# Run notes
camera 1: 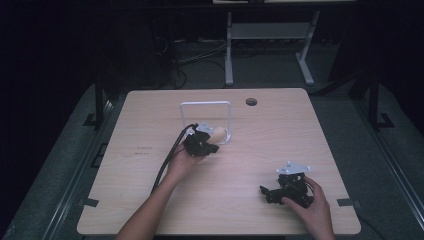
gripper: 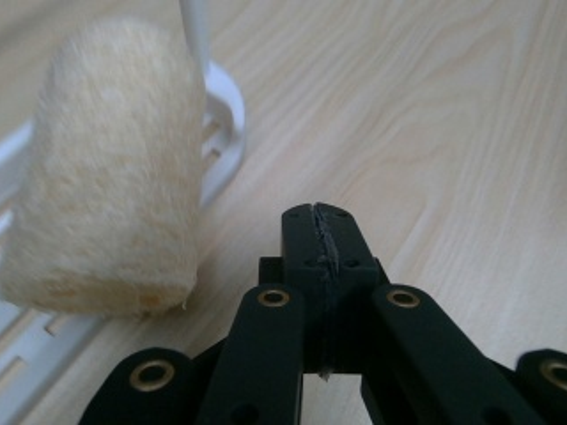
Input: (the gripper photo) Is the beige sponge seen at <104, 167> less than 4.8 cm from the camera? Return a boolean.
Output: false
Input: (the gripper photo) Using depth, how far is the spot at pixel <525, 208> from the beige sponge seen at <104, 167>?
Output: ~16 cm
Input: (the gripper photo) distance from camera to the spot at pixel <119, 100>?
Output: ~10 cm
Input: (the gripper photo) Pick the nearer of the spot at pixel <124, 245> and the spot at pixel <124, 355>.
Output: the spot at pixel <124, 245>
